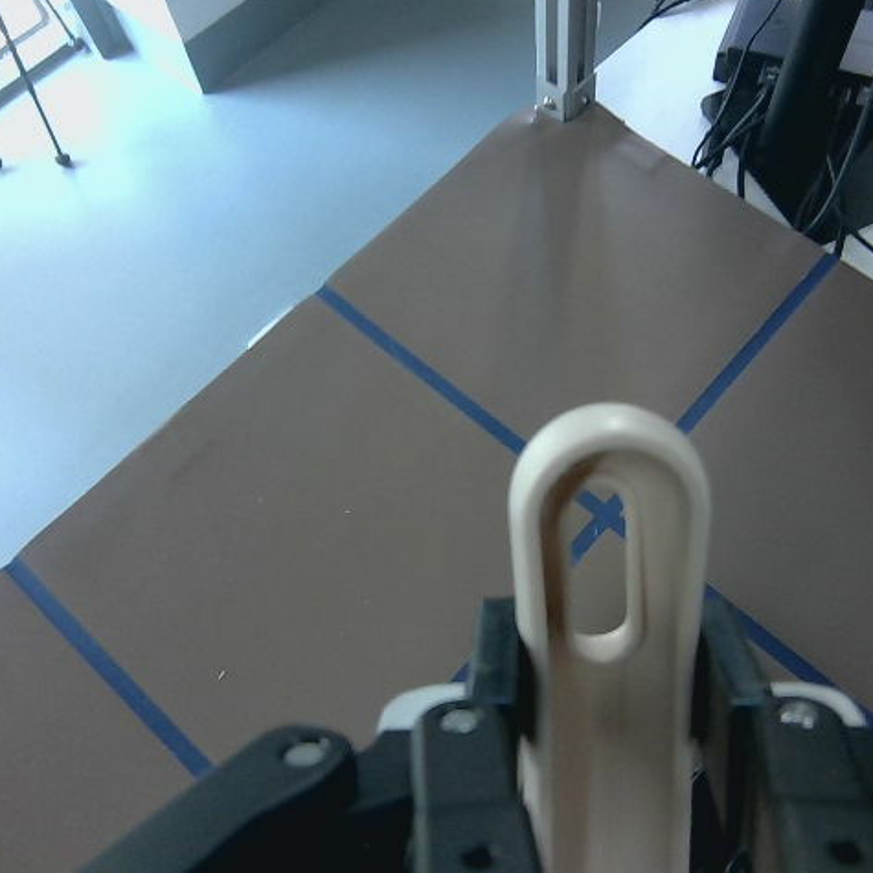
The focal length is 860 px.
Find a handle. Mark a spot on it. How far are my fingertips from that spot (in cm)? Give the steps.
Where the fingertips would meet: pixel (607, 638), depth ~ 15.9 cm
Handle: pixel (607, 761), depth ~ 15.9 cm
Forward = object depth - fingertip depth = 15.9 - 15.9 = 0.0 cm
Right of the fingertips ~ 0.0 cm
Down from the fingertips ~ 2.3 cm
Distance = sqrt(forward**2 + right**2 + down**2) = sqrt(0.0**2 + 0.0**2 + 2.3**2) = 2.3 cm
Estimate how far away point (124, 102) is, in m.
1.641
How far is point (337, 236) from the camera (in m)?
1.506
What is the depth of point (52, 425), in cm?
134.9
